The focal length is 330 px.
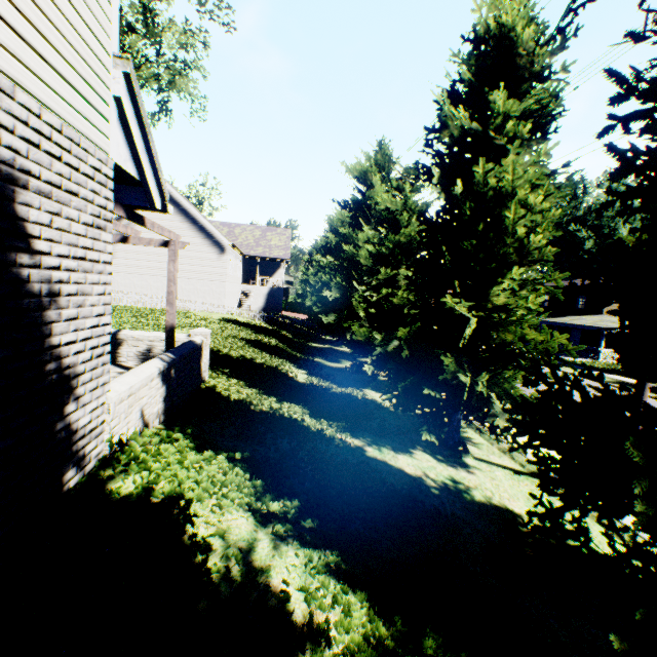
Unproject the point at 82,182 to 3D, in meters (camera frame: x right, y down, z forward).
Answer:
(-2.38, -1.42, 3.18)

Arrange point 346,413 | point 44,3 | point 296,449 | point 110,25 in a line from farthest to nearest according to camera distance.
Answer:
point 346,413
point 296,449
point 110,25
point 44,3

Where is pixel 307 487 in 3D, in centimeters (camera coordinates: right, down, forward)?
(-31, 236, 489)

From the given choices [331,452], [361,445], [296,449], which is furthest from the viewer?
[361,445]

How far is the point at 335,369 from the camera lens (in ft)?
54.4

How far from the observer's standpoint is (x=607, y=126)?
316 cm

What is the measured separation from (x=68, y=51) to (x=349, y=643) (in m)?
5.45

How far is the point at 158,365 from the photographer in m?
5.45

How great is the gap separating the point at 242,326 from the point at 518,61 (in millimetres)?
18960

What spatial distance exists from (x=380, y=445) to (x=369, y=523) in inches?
129

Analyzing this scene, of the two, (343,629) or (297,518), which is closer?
(343,629)

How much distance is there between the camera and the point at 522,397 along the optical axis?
15.2 ft

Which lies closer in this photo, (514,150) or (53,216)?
(53,216)

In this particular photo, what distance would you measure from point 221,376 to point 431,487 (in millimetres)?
7255

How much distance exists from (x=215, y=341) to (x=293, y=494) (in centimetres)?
1260

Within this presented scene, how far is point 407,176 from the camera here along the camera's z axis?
13125 mm

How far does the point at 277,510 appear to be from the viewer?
399 cm

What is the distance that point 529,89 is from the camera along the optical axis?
7836mm

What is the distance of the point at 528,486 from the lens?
7.06 m

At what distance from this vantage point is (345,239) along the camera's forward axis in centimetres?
1769

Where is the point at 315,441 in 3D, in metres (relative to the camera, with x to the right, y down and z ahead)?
(-0.27, 2.40, 6.96)

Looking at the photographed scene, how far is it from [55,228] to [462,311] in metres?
6.58
